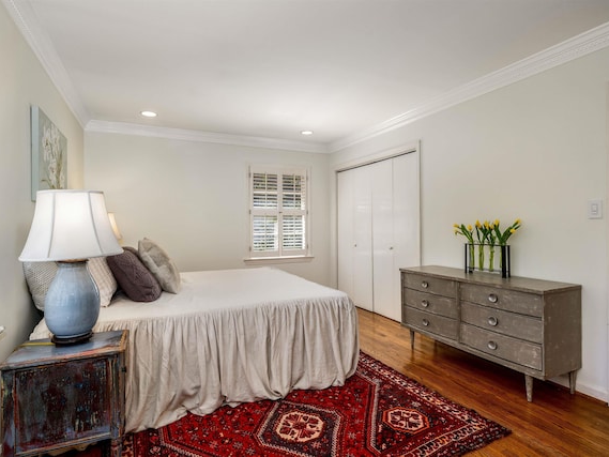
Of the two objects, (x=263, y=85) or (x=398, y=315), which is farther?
(x=398, y=315)

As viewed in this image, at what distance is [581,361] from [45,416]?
10.2 ft

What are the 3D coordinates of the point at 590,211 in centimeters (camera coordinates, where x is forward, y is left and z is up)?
(233, -191, 11)

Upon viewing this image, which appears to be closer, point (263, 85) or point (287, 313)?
point (287, 313)

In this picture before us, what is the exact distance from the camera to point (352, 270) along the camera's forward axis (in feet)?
16.5

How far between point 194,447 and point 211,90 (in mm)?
2774

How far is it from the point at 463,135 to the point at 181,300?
2837 mm

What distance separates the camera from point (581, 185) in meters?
2.39

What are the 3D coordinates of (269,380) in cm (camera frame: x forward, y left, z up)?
(237, 24, -103)

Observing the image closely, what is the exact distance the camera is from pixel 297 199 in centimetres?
522

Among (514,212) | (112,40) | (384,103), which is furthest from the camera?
(384,103)

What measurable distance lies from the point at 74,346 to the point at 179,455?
2.52 feet

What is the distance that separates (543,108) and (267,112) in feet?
8.35

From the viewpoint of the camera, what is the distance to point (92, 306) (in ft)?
5.49

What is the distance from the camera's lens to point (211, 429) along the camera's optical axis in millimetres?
2000

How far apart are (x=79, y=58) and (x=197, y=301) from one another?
1985mm

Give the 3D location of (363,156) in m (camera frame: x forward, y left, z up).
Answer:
(4.63, -0.78, 0.95)

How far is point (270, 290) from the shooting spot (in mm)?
2774

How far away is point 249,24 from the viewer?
215 cm

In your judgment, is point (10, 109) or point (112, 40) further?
point (112, 40)

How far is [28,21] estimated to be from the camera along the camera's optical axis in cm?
201

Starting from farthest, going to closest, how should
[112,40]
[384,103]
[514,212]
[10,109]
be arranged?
1. [384,103]
2. [514,212]
3. [112,40]
4. [10,109]

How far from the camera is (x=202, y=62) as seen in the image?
2.64 m
